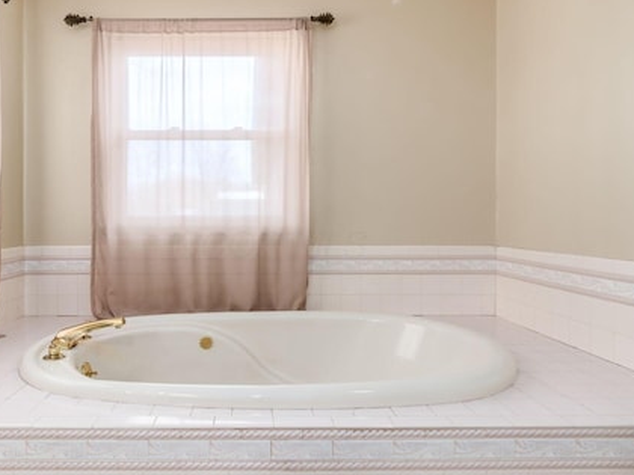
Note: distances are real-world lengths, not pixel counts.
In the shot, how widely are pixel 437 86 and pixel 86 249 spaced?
206cm

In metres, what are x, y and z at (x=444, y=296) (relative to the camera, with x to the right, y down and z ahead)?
(0.68, 0.32, 2.86)

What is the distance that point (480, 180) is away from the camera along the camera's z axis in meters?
2.88

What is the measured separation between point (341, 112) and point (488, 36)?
34.8 inches

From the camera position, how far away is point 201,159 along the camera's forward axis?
2.59 meters

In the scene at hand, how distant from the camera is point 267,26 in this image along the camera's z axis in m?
2.62

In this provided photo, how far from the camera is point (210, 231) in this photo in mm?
2598

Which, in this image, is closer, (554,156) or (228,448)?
(228,448)

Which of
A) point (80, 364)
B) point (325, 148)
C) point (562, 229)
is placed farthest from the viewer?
point (325, 148)

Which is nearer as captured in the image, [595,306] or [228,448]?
[228,448]

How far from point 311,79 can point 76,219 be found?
1.45 meters

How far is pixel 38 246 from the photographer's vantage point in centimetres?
264

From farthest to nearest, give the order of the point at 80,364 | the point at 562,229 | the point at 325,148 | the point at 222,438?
the point at 325,148, the point at 562,229, the point at 80,364, the point at 222,438

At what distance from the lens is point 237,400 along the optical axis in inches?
53.2

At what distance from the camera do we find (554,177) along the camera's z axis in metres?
2.37

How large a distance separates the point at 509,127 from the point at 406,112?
522mm

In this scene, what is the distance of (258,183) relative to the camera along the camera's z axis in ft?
8.61

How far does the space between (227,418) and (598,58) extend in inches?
74.3

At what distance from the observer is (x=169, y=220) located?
2.57 metres

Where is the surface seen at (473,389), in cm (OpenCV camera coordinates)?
(44, 43, 149)

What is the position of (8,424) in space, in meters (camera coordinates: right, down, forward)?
(-0.77, 0.47, 1.22)

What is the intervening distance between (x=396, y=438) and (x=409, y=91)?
78.8 inches

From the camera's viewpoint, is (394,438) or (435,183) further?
(435,183)
